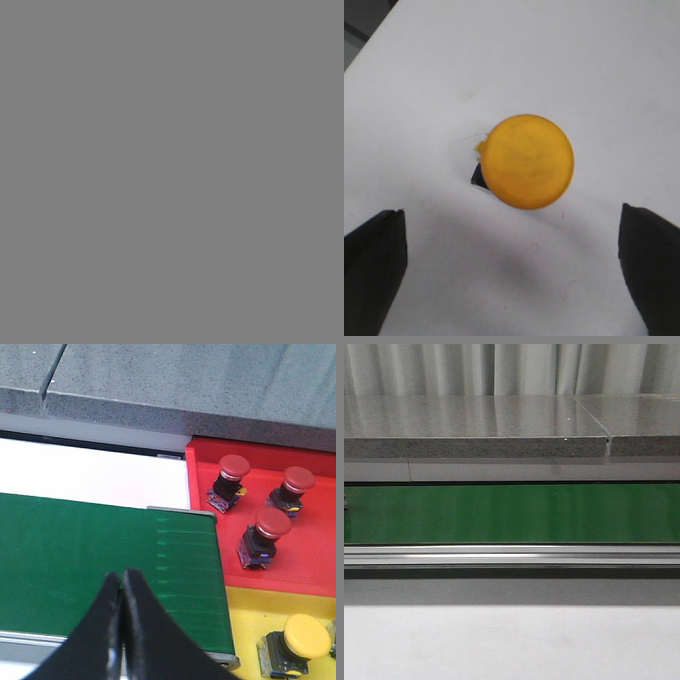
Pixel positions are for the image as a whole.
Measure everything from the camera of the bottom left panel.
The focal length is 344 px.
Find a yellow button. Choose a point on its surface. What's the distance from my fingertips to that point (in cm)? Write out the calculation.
Where the fingertips would meet: at (128, 598), depth ≈ 11.7 cm
Yellow button: at (299, 641), depth ≈ 28.7 cm
Ahead = object depth - fingertip depth = 28.7 - 11.7 = 17.0 cm
Right of the fingertips ≈ 14.5 cm
Down from the fingertips ≈ 8.2 cm
Straight-line distance = √(ahead² + right² + down²) = √(17.0² + 14.5² + 8.2²) = 23.8 cm
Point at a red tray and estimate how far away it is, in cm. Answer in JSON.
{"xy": [317, 561], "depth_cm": 43.4}
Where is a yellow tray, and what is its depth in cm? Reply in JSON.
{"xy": [248, 614], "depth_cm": 38.1}
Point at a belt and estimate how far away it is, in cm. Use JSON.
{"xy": [38, 548], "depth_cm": 33.4}
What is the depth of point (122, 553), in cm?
33.9
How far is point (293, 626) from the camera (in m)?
0.295
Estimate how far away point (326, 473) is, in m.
0.543
